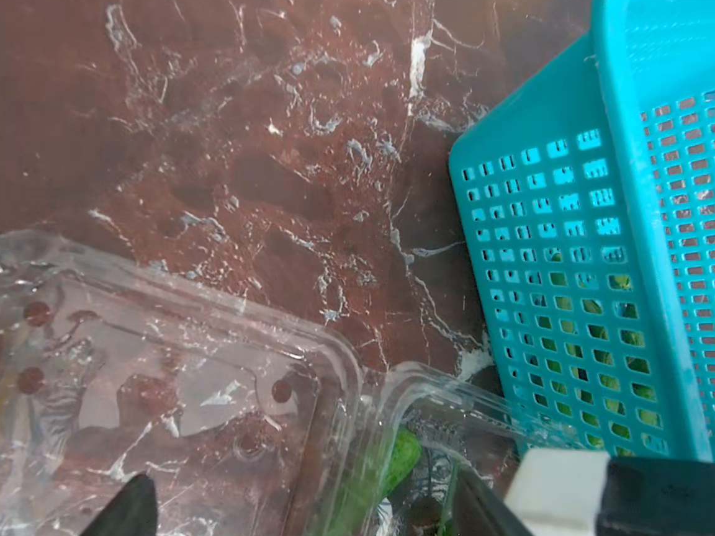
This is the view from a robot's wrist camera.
The surface at 494,511 lies at roughly 8.5 cm from the camera.
The direct distance between the surface at 285,495 and the surface at 90,190 works out to 14.3 cm.
The surface at 159,262 sits 15.5 cm from the camera.
The distance from the camera to the surface at 515,192 is 20.7 cm.
